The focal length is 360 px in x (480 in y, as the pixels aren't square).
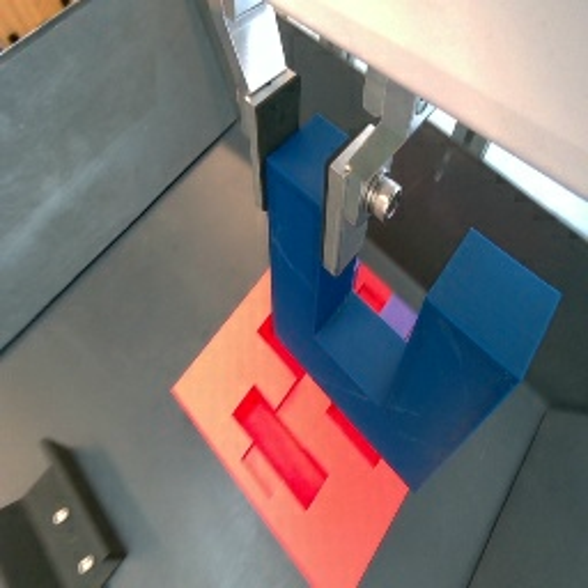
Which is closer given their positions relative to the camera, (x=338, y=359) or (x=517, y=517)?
(x=338, y=359)

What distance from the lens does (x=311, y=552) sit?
0.325 m

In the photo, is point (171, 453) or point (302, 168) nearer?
point (302, 168)

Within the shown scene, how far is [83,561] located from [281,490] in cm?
21.5

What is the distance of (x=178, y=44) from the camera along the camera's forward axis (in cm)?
54.3

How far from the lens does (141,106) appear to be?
0.523 m

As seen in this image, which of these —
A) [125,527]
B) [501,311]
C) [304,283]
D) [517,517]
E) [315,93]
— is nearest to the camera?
[501,311]

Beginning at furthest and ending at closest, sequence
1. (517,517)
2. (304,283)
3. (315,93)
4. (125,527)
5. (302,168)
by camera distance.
(315,93) → (125,527) → (517,517) → (304,283) → (302,168)

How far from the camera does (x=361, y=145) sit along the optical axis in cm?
11.2

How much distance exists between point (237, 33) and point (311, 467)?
345 mm

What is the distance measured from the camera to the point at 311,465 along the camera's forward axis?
391 mm

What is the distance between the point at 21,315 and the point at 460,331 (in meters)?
0.540

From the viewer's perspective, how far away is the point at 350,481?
34.6 cm

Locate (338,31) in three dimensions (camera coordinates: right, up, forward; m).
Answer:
(0.011, 0.043, 0.078)

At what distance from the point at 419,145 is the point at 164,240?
13.92 inches

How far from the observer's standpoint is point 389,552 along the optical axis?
0.371 meters

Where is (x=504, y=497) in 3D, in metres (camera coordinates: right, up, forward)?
(0.237, -0.167, 0.388)

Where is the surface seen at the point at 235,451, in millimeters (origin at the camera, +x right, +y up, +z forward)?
(-52, -119, 361)

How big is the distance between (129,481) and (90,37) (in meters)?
0.441

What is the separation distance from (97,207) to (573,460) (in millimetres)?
616

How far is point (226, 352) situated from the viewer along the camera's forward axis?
399mm

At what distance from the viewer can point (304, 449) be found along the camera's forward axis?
1.297 feet
